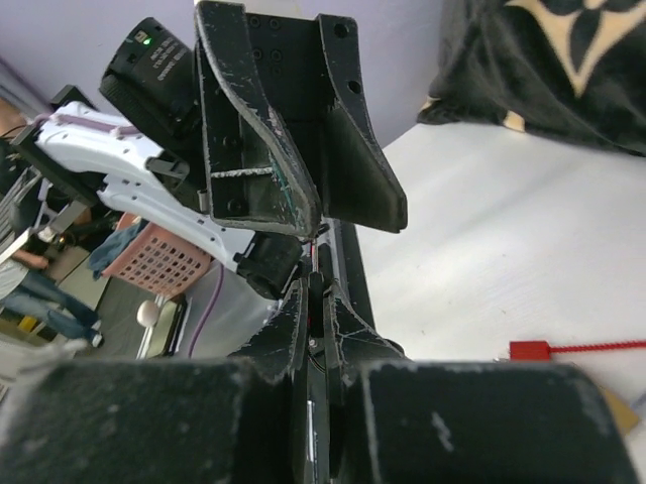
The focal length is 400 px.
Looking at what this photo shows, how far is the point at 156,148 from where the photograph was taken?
360 millimetres

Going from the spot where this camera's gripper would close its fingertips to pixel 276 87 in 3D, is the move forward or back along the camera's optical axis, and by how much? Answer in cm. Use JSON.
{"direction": "forward", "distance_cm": 4.4}

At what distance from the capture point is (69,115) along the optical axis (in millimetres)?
409

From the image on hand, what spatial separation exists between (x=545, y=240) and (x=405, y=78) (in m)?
0.415

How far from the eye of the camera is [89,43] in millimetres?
625

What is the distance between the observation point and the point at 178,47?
24.4cm

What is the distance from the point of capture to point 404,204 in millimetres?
141

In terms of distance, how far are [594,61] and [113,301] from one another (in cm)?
448.2

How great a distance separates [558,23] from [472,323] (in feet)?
0.959

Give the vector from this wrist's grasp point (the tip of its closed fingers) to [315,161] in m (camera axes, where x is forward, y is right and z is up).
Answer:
(0.053, -0.002, 0.059)

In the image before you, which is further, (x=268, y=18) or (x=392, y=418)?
(x=268, y=18)

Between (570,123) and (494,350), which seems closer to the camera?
(494,350)

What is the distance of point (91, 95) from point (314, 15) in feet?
1.329

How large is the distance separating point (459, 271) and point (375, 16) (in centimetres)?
43.5

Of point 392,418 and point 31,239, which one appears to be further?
point 31,239

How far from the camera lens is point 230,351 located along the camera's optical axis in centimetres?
68.0

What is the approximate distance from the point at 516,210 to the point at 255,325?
0.441 meters

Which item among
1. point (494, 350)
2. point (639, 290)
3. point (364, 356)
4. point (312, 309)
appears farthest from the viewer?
point (494, 350)

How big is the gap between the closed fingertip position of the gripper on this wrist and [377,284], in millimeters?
398

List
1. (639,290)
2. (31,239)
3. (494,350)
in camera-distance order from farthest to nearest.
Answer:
(31,239), (494,350), (639,290)

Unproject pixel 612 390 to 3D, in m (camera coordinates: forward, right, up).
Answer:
(0.301, 0.224, -0.114)

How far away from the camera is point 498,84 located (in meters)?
0.456

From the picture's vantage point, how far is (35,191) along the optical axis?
2.109 feet

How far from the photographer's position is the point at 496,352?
37.8cm

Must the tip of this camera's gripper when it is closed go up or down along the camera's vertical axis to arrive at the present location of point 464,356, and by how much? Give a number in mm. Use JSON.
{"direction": "down", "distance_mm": 98}

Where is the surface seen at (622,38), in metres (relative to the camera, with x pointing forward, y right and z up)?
(0.307, 0.235, 0.161)

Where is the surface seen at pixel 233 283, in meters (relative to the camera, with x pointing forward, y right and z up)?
(0.813, -0.184, -0.084)
